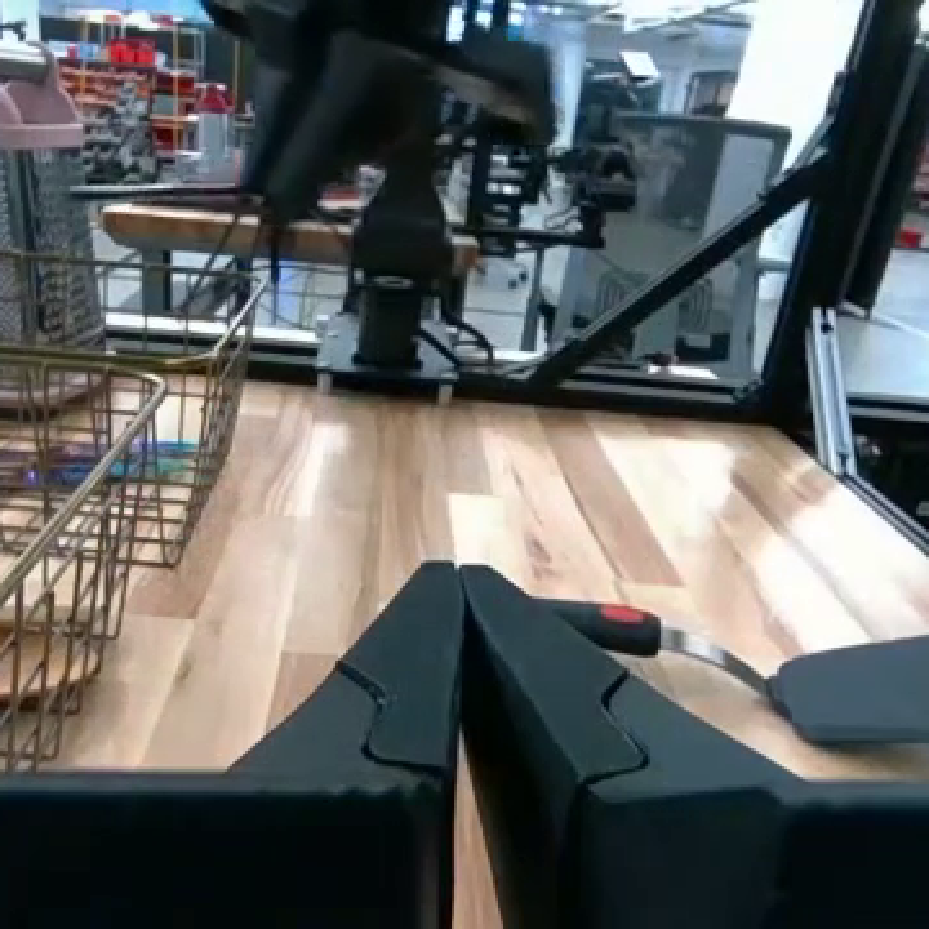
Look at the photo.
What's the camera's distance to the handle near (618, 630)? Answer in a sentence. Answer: It's 0.37 m away.
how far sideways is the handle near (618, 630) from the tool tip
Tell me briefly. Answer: About 0.09 m to the right.
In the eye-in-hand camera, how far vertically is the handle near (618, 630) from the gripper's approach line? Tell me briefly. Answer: 0.14 m down.
